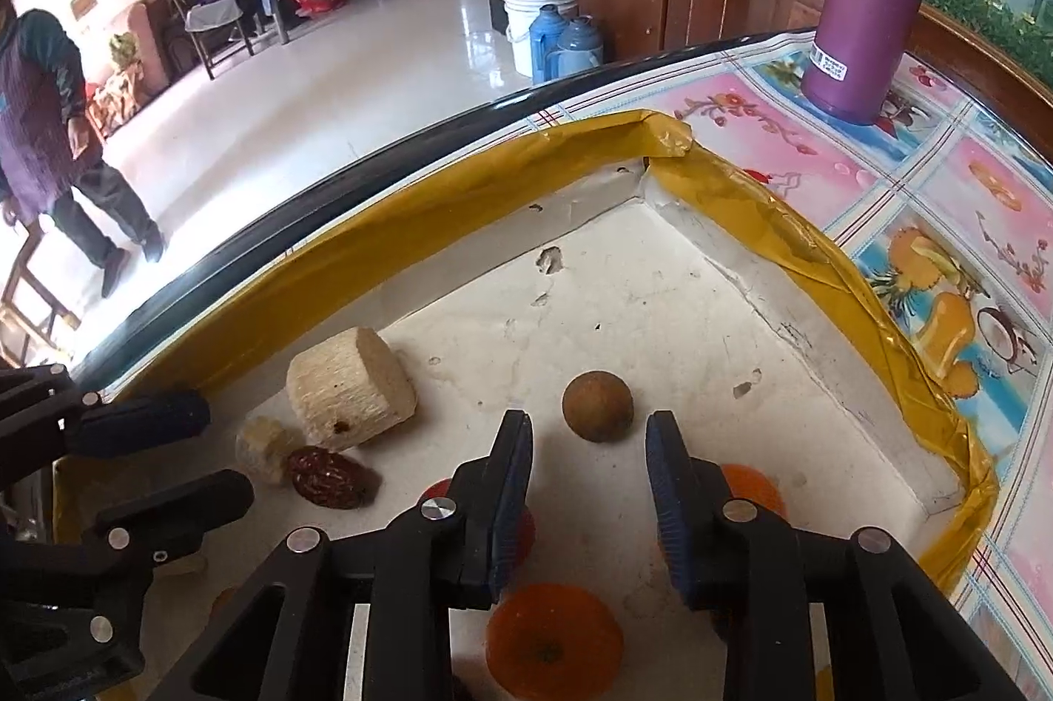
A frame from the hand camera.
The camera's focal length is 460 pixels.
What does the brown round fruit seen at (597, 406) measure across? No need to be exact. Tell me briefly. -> I'd estimate 2 centimetres.
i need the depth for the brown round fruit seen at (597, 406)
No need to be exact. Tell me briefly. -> I'd estimate 13 centimetres.
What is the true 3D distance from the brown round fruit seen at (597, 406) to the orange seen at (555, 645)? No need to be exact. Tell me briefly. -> Approximately 7 centimetres.
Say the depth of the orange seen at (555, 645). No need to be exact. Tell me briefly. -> 8 centimetres, roughly.
